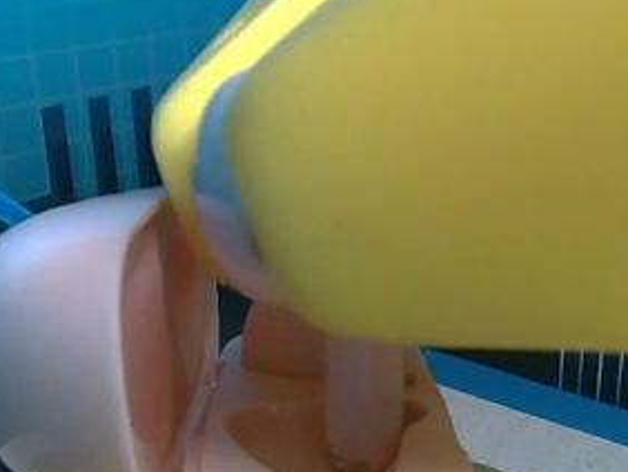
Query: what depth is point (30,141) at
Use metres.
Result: Approximately 0.641 metres.
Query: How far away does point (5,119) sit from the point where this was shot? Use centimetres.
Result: Looks like 62.1 centimetres.
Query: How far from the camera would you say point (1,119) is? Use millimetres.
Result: Around 620 millimetres.
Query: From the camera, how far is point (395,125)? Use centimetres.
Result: It's about 4.2 centimetres away.
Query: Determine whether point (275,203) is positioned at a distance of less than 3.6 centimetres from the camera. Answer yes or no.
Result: no
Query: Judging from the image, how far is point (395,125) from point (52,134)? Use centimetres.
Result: Close to 65.0 centimetres.
